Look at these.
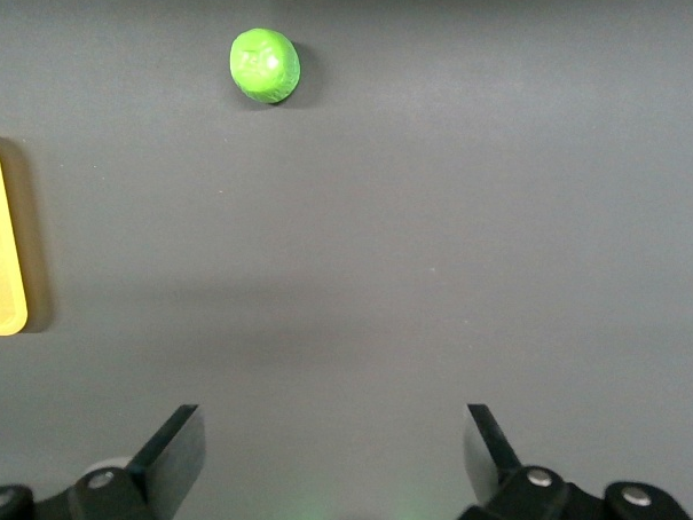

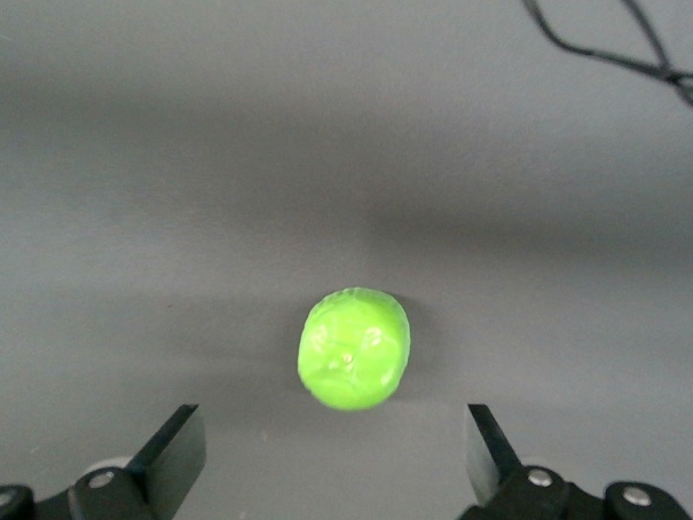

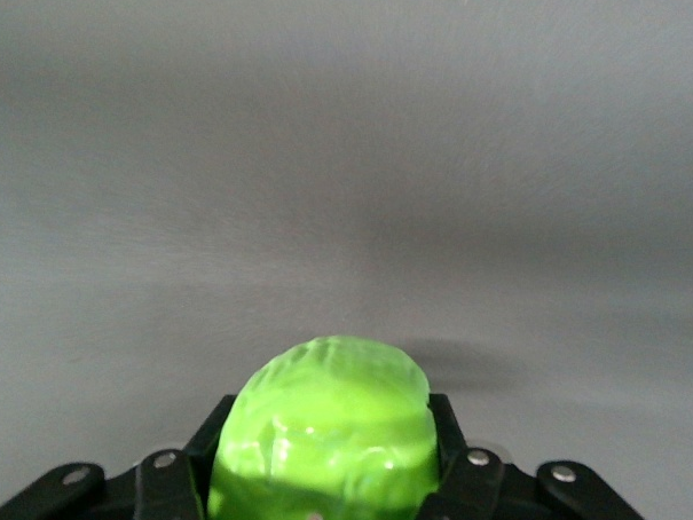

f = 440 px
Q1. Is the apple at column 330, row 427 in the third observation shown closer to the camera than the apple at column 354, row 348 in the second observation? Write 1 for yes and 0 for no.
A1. 1

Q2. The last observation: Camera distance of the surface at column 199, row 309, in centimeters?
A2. 20.4

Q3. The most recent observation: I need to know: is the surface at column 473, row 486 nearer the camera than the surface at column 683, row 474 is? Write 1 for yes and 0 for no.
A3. 1

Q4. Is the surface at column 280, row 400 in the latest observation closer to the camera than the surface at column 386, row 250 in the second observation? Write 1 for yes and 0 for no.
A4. 1

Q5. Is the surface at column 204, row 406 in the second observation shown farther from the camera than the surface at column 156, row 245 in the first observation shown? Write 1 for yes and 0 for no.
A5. 0

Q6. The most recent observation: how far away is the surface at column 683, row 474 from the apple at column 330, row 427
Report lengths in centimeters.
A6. 18.1

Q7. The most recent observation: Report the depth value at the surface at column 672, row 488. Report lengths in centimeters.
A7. 19.3

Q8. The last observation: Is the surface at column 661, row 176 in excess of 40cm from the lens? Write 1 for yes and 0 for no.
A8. 0

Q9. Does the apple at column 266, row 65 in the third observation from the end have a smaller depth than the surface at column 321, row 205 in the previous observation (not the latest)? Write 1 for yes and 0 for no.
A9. 0

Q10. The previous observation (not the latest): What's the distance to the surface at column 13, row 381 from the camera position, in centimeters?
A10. 32.3

